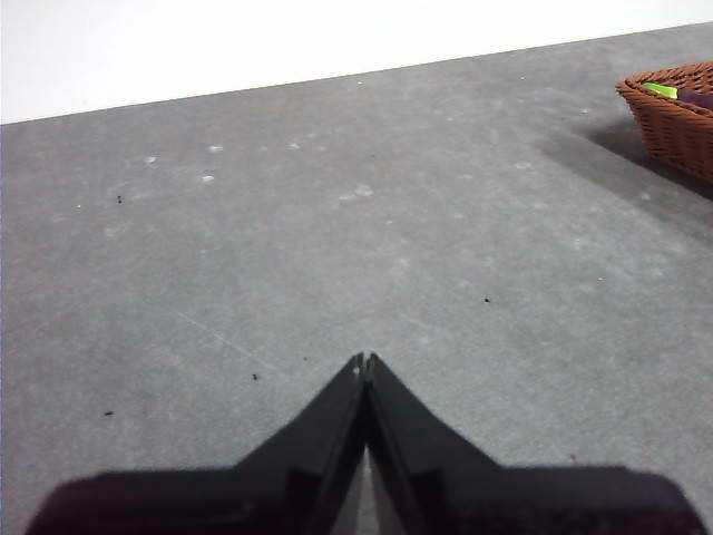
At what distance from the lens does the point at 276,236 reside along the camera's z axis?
0.386 meters

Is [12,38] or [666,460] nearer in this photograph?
[666,460]

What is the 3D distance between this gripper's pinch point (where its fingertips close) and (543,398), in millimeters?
153

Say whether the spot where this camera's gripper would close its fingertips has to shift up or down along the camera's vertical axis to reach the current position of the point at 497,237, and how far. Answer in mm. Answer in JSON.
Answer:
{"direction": "up", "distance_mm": 49}

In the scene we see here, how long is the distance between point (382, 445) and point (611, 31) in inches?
38.17

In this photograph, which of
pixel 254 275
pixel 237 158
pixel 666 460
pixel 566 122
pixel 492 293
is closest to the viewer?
pixel 666 460

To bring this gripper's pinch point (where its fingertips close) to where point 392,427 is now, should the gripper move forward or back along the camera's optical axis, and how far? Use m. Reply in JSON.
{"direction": "back", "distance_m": 0.041}

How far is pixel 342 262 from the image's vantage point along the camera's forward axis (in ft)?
1.163

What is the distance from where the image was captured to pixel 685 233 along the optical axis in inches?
14.35

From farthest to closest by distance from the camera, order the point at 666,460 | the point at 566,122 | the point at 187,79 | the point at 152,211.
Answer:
the point at 187,79
the point at 566,122
the point at 152,211
the point at 666,460

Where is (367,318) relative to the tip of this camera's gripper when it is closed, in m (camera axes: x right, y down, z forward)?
(0.001, 0.003, 0.173)

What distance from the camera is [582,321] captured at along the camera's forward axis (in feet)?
0.971

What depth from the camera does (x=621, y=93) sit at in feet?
1.484

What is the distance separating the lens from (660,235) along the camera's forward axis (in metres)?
0.365

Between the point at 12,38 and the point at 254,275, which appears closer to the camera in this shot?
the point at 254,275

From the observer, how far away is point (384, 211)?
41.2cm

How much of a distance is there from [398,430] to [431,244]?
0.937ft

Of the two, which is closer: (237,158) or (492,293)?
(492,293)

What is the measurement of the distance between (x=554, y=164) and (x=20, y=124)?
622mm

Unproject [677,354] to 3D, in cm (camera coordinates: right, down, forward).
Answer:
(16.7, 4.6, 27.1)

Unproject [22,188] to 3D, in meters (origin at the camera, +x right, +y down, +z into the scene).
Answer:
(-0.319, -0.074, 0.473)

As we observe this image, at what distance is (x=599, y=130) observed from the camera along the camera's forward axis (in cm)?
52.7

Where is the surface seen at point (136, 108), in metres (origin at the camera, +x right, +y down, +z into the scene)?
(-0.292, -0.204, 0.650)

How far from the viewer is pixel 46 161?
1.719 ft

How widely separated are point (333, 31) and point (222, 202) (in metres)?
0.394

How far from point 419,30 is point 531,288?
1.836 feet

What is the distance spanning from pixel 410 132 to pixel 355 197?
15.8 cm
